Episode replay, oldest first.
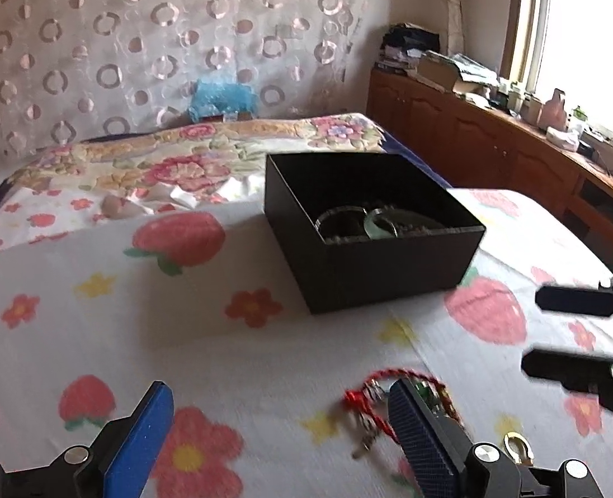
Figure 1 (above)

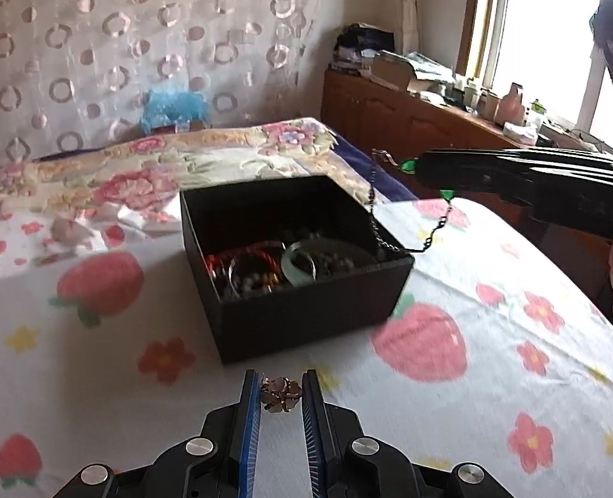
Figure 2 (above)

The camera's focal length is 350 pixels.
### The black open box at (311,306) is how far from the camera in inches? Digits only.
7.6

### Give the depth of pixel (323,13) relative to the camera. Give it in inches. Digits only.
71.2

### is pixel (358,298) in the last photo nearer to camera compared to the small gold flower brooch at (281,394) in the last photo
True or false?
False

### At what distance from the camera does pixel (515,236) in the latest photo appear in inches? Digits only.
15.6

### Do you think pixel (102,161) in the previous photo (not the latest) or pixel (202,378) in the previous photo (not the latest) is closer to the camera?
pixel (202,378) in the previous photo (not the latest)

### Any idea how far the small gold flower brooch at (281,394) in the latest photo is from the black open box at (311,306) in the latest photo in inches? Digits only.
3.0

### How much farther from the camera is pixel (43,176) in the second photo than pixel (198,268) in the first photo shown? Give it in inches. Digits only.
27.3

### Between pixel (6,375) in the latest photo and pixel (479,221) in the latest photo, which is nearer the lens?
pixel (6,375) in the latest photo

